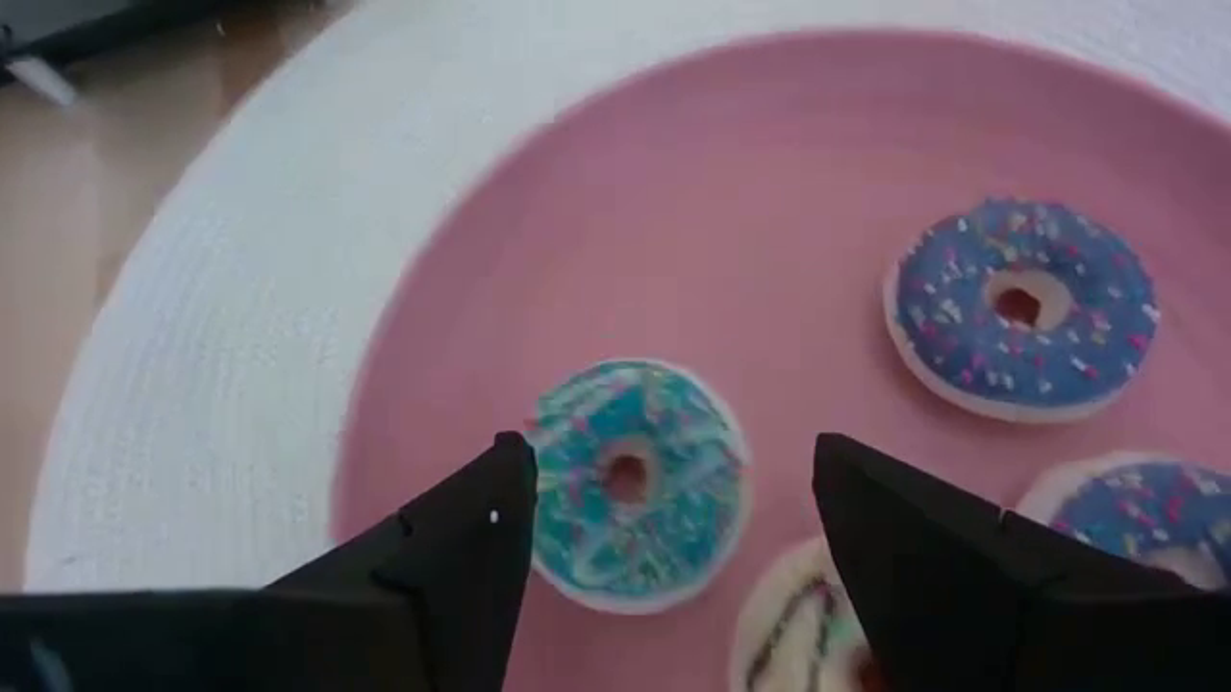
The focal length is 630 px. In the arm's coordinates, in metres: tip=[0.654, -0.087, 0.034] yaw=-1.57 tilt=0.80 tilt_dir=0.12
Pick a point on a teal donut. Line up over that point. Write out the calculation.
Teal donut: at (629, 477)
Where the gripper would land: (678, 467)
Gap right in the picture ≈ -0.010 m
Gap up in the picture ≈ -0.001 m
Picture right, in the arm's axes = (cos(yaw), sin(yaw)) = (cos(-1.57), sin(-1.57)) = (0.001, -1.000)
Picture up, in the arm's axes = (-sin(yaw), cos(yaw)) = (1.000, 0.001)
Move = gap right · picture right + gap up · picture up = -0.010 · (0.001, -1.000) + (-0.001) · (1.000, 0.001) = (-0.001, 0.010) m
Goal = tip + move = (0.654, -0.087) + (-0.001, 0.010) = (0.653, -0.077) m
Length of the move = √((-0.001)² + 0.010²) = 0.010 m
Lined up before the move (within 0.02 m)? 0.010 < 0.02, so yes
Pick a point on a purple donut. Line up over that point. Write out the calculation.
Purple donut: at (1024, 310)
Where the gripper would land: (678, 467)
Gap right in the picture ≈ 0.067 m
Gap up in the picture ≈ 0.030 m
Picture right, in the arm's axes = (cos(yaw), sin(yaw)) = (cos(-1.57), sin(-1.57)) = (0.001, -1.000)
Picture up, in the arm's axes = (-sin(yaw), cos(yaw)) = (1.000, 0.001)
Move = gap right · picture right + gap up · picture up = 0.067 · (0.001, -1.000) + 0.030 · (1.000, 0.001) = (0.030, -0.067) m
Goal = tip + move = (0.654, -0.087) + (0.030, -0.067) = (0.684, -0.154) m
Length of the move = √(0.030² + (-0.067)²) = 0.073 m
Lined up before the move (within 0.02 m)? 0.073 ≥ 0.02, so no
